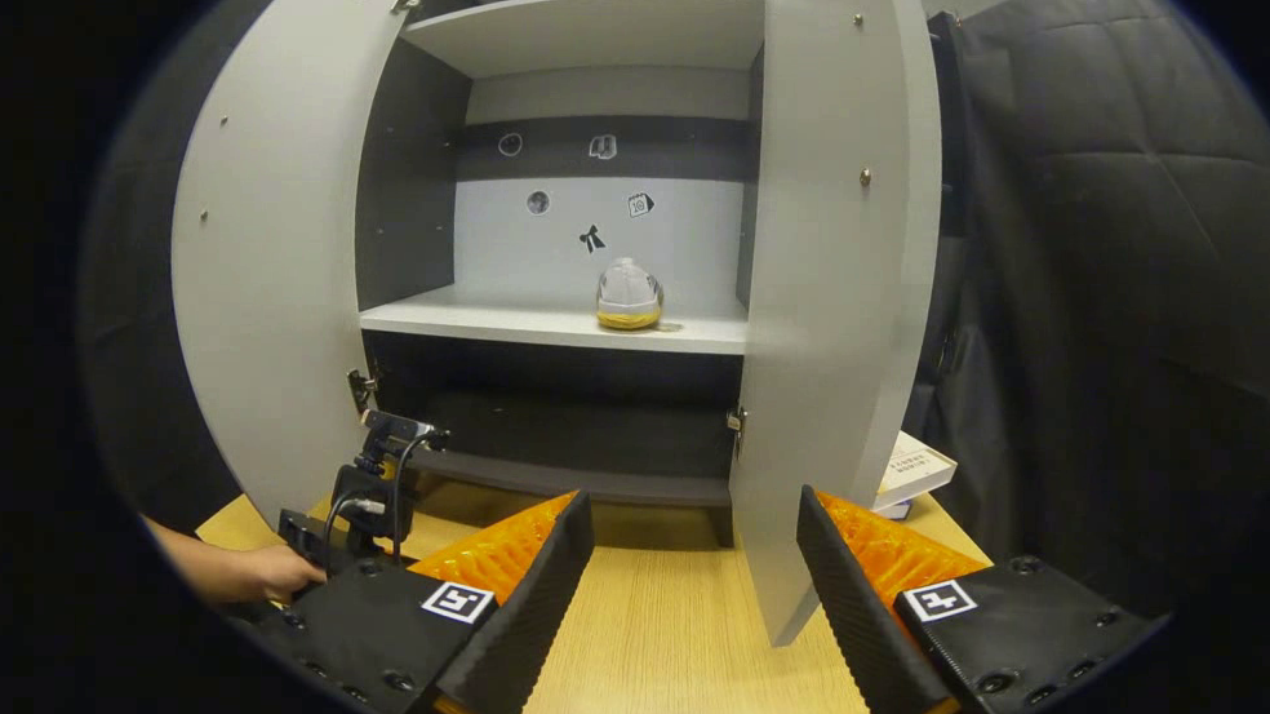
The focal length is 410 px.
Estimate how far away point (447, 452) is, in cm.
42.6
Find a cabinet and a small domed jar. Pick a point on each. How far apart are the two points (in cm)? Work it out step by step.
Cabinet: pixel (591, 31), depth ~ 41.6 cm
Small domed jar: pixel (629, 296), depth ~ 39.5 cm
Gap across the image ~ 43.5 cm
Depth gap = 41.6 - 39.5 = 2.1 cm
Straight-line distance = sqrt(gap across the image**2 + depth gap**2) = sqrt(43.5**2 + 2.1**2) = 43.6 cm
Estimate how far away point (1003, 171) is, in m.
0.696
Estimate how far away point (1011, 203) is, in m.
0.695
